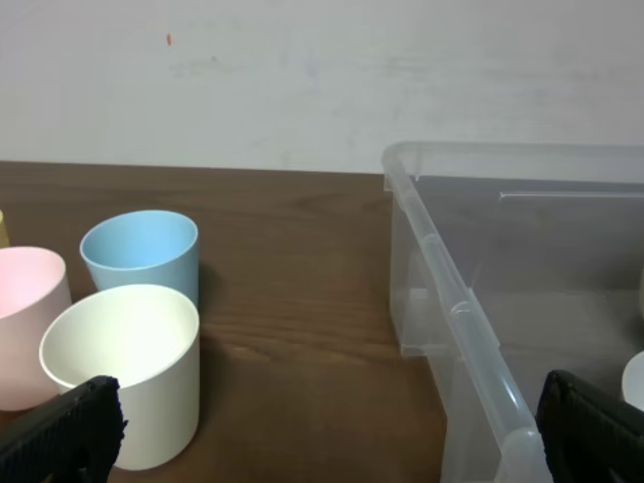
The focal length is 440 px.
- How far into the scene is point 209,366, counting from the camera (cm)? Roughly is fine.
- About 31 centimetres.
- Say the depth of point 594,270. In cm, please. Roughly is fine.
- About 38 centimetres.
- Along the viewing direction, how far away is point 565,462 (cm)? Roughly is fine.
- About 9 centimetres.
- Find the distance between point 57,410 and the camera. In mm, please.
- About 75 millimetres.
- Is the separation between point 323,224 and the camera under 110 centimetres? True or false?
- True.
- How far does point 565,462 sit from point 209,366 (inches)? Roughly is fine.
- About 10 inches.
